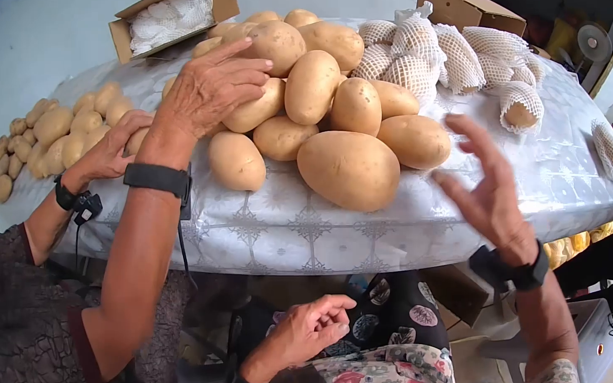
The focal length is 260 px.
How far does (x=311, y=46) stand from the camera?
35.2 centimetres

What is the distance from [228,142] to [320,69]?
145 mm

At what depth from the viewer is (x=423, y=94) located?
1.243 ft

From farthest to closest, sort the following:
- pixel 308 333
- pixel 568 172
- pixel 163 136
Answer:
pixel 568 172
pixel 308 333
pixel 163 136

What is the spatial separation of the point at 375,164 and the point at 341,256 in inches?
6.02

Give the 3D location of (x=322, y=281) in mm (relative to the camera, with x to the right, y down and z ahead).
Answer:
(59, 353, 964)

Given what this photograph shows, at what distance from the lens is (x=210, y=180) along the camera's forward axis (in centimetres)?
36.5

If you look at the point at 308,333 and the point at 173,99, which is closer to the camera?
the point at 173,99

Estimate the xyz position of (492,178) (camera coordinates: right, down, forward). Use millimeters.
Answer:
(161, -13, 182)

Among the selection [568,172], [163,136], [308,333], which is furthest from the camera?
[568,172]

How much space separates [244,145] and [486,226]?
0.947 feet

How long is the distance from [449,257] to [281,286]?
791 mm

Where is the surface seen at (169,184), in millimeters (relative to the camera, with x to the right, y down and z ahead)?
(-132, -8, 224)

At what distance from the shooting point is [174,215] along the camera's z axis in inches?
9.20

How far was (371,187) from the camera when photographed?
0.26 meters

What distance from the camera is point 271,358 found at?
24.9 cm

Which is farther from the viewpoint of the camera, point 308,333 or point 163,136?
point 308,333

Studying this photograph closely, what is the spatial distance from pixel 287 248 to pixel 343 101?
8.05 inches

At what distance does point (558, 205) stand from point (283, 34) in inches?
20.22

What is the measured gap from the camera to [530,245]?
7.12 inches

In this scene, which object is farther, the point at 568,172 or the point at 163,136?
the point at 568,172

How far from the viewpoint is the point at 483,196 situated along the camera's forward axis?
193mm

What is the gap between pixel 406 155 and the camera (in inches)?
11.98
